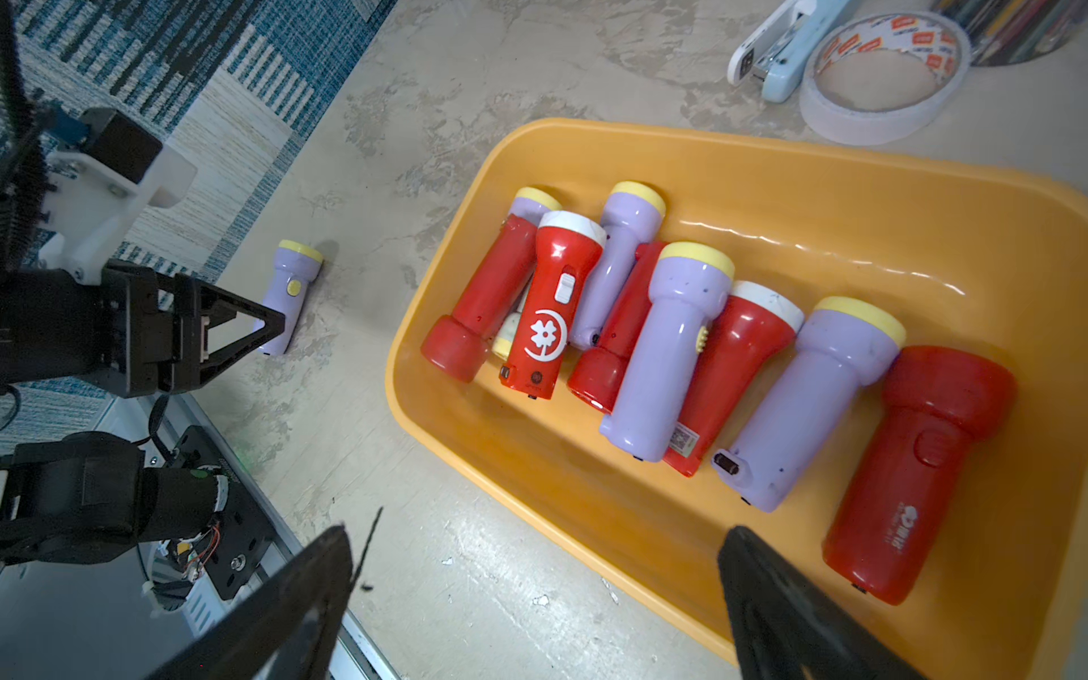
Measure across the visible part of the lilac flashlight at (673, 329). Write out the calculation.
Physical size ≈ 12.4 cm
Endpoints: (631, 454), (703, 245)
Size in pixels = √((703 − 631)² + (454 − 245)²) = 221 px
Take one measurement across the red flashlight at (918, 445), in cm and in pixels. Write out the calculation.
Physical size ≈ 12.1 cm
Endpoints: (846, 577), (970, 354)
Size in pixels = √((970 − 846)² + (577 − 354)²) = 255 px
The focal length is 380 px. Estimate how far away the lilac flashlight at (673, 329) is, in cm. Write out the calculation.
Distance from the camera = focal length × physical size ÷ size in pixels = 380 × 12.4 ÷ 221 = 21.3 cm
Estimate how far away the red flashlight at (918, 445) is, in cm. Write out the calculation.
Distance from the camera = focal length × physical size ÷ size in pixels = 380 × 12.1 ÷ 255 = 18.0 cm
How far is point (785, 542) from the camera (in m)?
0.23
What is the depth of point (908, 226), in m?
0.22
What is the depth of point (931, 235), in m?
0.22
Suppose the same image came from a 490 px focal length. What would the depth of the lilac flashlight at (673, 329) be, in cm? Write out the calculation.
Distance from the camera = focal length × physical size ÷ size in pixels = 490 × 12.4 ÷ 221 = 27.5 cm
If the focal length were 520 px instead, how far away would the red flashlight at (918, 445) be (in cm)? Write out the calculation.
Distance from the camera = focal length × physical size ÷ size in pixels = 520 × 12.1 ÷ 255 = 24.7 cm
